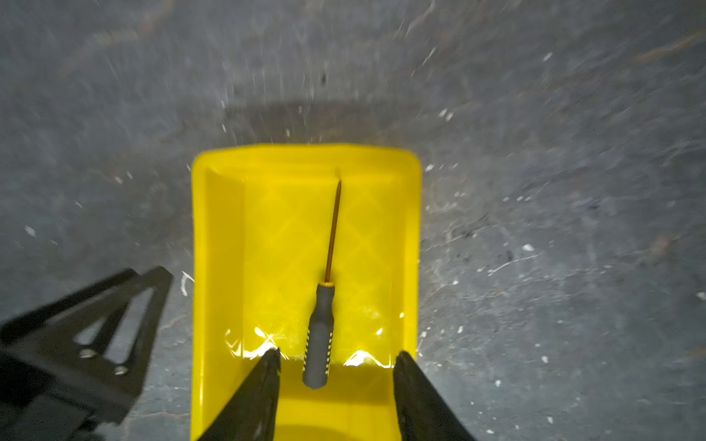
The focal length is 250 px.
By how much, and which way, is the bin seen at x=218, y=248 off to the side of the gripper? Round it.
10 cm to the left
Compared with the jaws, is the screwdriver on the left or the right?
left
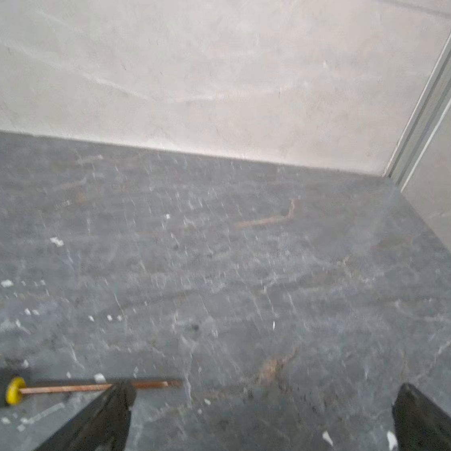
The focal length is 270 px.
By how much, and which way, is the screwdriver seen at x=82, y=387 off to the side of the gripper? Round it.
12 cm to the left
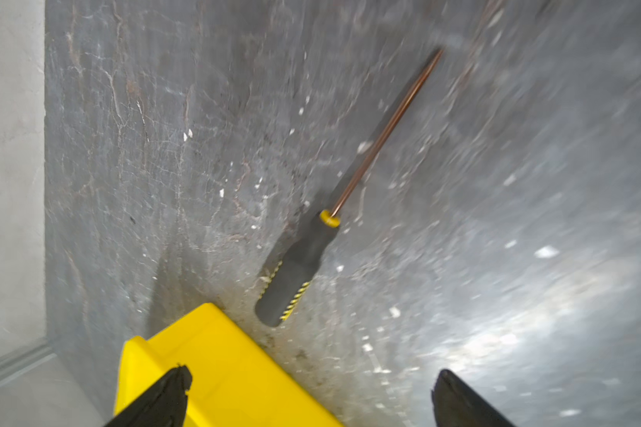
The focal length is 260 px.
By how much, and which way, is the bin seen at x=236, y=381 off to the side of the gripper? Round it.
6 cm to the left
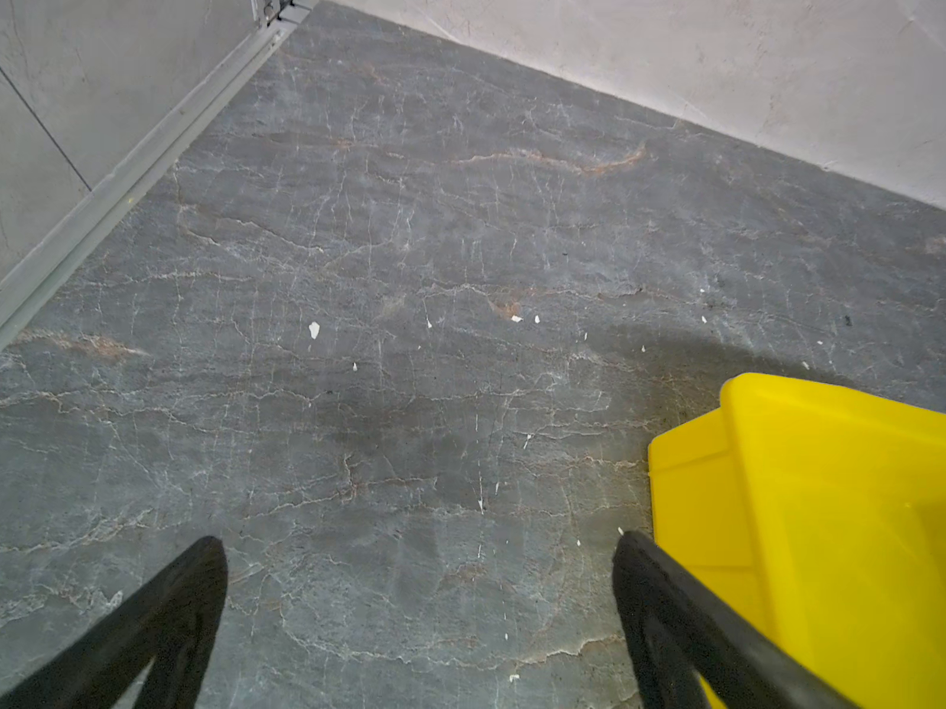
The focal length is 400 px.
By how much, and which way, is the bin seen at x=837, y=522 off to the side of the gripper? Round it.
24 cm to the right
